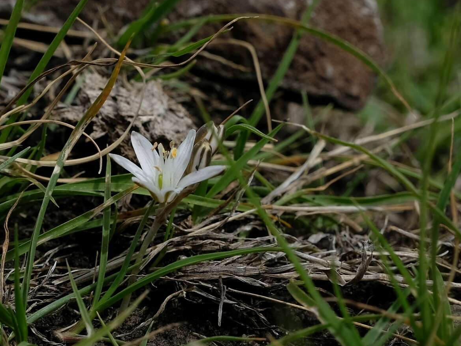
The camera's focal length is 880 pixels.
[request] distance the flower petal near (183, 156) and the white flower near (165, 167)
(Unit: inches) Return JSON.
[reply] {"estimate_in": 0.2}
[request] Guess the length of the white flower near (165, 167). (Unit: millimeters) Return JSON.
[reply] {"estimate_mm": 26}
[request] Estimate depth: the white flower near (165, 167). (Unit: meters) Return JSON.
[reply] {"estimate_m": 0.201}
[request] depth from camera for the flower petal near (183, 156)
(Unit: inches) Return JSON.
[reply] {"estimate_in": 7.9}
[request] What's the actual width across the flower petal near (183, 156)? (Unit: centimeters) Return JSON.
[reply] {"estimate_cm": 0.3}
